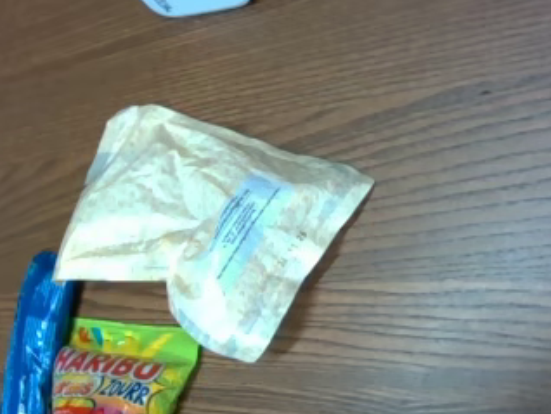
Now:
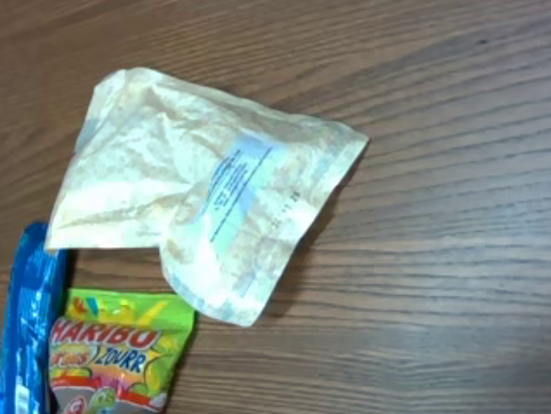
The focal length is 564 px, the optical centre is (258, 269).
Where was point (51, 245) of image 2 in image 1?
[59, 275]
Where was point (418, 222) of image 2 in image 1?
[421, 264]
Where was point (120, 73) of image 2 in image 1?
[132, 109]
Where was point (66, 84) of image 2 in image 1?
[80, 118]
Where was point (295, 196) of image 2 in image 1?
[301, 236]
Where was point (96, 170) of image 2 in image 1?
[106, 204]
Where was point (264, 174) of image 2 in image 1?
[271, 213]
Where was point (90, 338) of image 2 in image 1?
[95, 369]
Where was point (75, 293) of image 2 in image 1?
[80, 323]
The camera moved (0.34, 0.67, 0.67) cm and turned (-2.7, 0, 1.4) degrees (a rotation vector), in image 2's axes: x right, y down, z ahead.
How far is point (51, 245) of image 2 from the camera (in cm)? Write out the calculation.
Match in image 1: (59, 275)
Lens distortion: small
With the camera's turn undone = (59, 275) rotated by (2.7, 0, -1.4) degrees = (59, 253)
Shift in x = 59 - 51 = 8 px, too small to triangulate
Depth by eye ~ 40.8 cm
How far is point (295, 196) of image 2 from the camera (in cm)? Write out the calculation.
Match in image 1: (301, 236)
Lens distortion: small
With the camera's turn undone = (301, 236) rotated by (2.7, 0, -1.4) degrees = (300, 208)
Shift in y = 208 - 196 = 12 px
Pixels from centre = 208 - 269 = -61 px
Depth = (focal length * move down - pixels from centre * move ahead) / shift = (564 * 0.67 - (-61) * 0.67) / 12 = (377.88 - (-40.87)) / 12 = 418.75 / 12 = 34.9 cm
